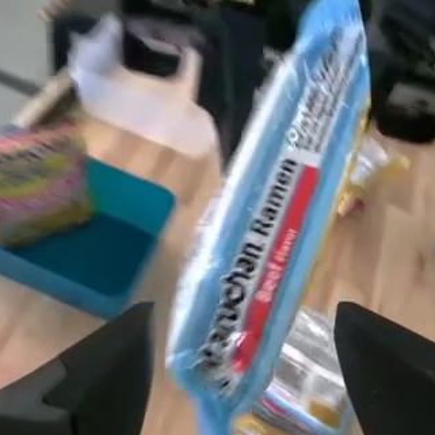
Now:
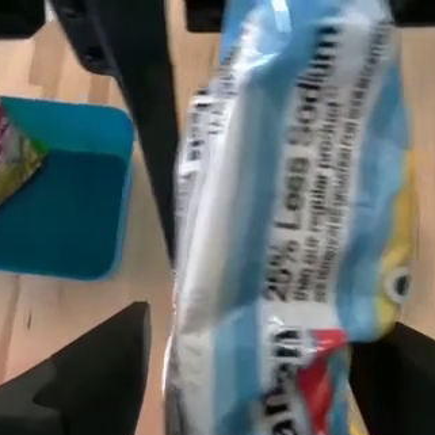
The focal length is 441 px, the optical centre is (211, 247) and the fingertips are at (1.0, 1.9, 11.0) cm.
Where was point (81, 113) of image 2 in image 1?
[138, 186]
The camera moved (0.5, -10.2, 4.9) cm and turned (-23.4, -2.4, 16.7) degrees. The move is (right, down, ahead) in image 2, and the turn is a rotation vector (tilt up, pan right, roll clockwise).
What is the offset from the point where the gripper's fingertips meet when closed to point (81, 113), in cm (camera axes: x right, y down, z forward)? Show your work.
In image 1: (138, 186)
Lens distortion: small
With the camera's turn undone = (138, 186) rotated by (23.4, 2.4, -16.7) degrees = (103, 10)
Parallax in y = 10 - 113 = -103 px
Pixels from centre = 10 - 247 = -237 px
Depth = (focal length * move down - pixels from centre * move ahead) / parallax = (441 * (-10.2) - (-237) * 4.9) / (-103) = (-4498.2 - (-1161.3)) / (-103) = -3336.9 / (-103) = 32.4 cm
Right of the camera: about -9.6 cm
Down from the camera: about -10.0 cm
Offset = (right, down, depth) - fingertips = (-9.6, -10.0, 32.4) - (1.0, 1.9, 11.0) = (-10.6, -11.9, 21.4) cm
If I closed now, would that point be between the fingertips? no
